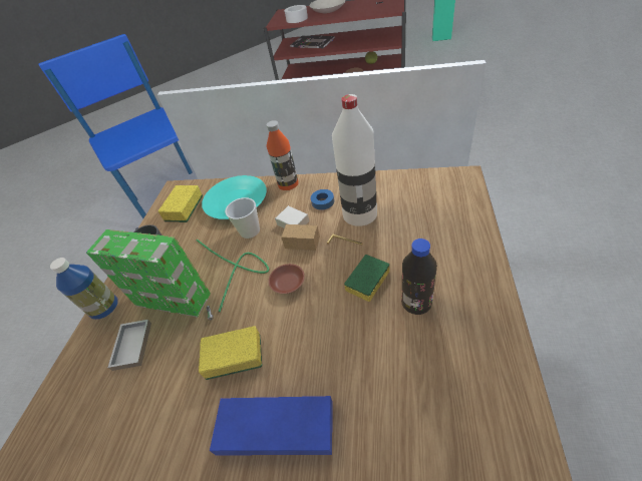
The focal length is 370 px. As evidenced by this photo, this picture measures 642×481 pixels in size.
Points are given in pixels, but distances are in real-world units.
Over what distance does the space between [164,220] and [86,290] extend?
30.8 centimetres

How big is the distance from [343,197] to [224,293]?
13.84 inches

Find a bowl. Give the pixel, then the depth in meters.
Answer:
(286, 279), 0.827 meters

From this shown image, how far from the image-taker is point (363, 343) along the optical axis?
700 millimetres

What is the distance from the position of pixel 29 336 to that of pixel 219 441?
1.644 meters

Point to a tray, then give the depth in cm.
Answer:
[129, 345], 77.0 cm

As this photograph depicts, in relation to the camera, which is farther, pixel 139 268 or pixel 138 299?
pixel 138 299

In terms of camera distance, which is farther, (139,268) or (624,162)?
(624,162)

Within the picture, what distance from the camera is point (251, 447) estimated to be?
57.8 centimetres

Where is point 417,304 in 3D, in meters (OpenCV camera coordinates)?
(0.183, 0.121, 0.697)

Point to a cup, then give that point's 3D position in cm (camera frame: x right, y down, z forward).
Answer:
(245, 223), at (-18.4, -4.0, 89.4)

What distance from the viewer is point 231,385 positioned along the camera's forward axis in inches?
26.84

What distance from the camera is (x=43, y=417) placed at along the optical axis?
0.693 meters

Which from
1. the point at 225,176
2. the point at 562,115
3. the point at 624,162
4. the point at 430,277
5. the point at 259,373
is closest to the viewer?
the point at 430,277

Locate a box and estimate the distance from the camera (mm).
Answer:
[300,236], 858 mm

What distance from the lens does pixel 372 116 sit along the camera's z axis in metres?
1.121

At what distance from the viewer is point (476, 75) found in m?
0.998

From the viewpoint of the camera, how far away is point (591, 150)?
79.43 inches

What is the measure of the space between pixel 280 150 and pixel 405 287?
0.496 metres

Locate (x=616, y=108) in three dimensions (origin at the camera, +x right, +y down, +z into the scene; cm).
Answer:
(180.3, -80.5, 224.4)

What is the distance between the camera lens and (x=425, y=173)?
101.1 centimetres
